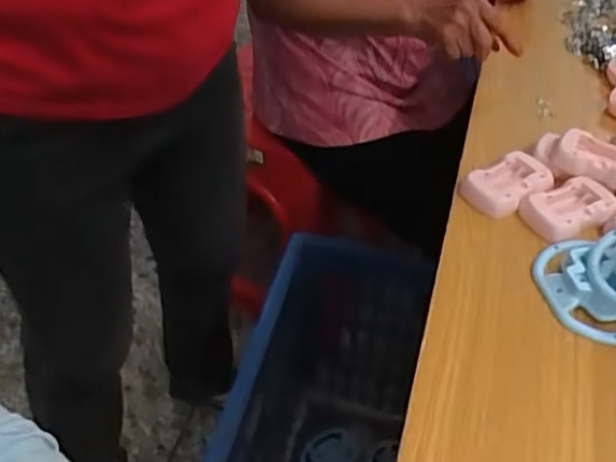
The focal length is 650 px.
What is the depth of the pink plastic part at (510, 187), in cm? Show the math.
Endpoints: (471, 205), (540, 161)
Actual span ≈ 7.6 cm
Apparent span = √((540 − 471)² + (205 − 161)²) = 82 px
Distance = focal length × actual span ÷ apparent span = 650 × 7.6 ÷ 82 = 60.2 cm
